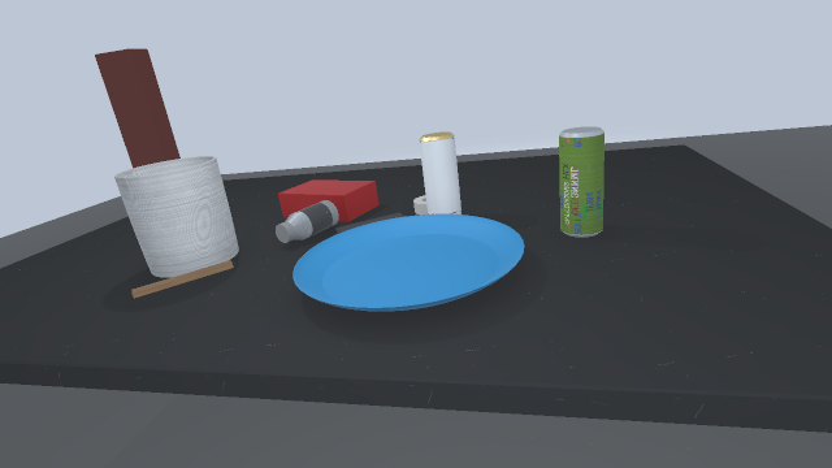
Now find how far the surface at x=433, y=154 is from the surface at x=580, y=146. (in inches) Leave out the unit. 8.2
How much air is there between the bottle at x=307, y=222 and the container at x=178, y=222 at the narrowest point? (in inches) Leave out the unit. 2.4
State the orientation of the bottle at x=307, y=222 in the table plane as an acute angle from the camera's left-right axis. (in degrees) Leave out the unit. 56
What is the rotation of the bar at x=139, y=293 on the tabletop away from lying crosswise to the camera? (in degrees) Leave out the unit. 33
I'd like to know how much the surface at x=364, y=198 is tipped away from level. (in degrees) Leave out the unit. 90
